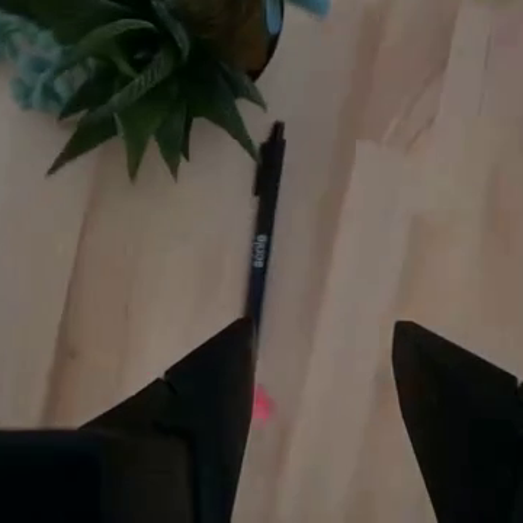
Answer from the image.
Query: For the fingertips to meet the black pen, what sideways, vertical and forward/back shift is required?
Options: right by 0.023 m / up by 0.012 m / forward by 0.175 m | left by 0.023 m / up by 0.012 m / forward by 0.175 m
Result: left by 0.023 m / up by 0.012 m / forward by 0.175 m
